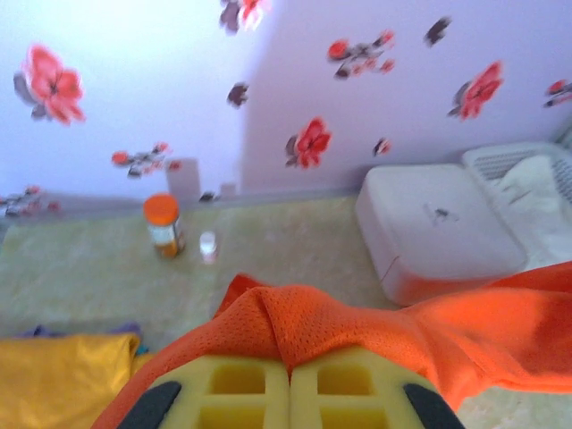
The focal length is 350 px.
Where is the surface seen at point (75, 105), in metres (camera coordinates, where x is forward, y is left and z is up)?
(0.523, 0.317, 0.163)

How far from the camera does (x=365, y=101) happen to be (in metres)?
0.63

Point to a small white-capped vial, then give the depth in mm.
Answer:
(207, 246), 582 mm

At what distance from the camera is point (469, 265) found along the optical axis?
55.1 centimetres

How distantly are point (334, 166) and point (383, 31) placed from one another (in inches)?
10.60

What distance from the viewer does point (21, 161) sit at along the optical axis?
1.882ft

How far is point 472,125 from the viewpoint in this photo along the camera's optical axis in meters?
0.72

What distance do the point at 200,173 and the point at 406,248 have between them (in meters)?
0.39

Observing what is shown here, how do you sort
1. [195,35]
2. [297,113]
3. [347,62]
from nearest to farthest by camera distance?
1. [195,35]
2. [347,62]
3. [297,113]

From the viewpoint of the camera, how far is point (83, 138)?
1.855ft

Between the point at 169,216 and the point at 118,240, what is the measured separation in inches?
5.85

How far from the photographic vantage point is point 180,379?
0.07 m

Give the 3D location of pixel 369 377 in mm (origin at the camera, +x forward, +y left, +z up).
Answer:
(67, -16, -31)

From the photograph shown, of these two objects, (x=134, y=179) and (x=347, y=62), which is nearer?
(x=347, y=62)

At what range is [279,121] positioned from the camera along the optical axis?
621mm

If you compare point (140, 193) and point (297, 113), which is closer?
point (297, 113)

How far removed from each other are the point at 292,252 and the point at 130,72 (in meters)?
0.39

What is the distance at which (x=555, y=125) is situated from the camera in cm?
77.5
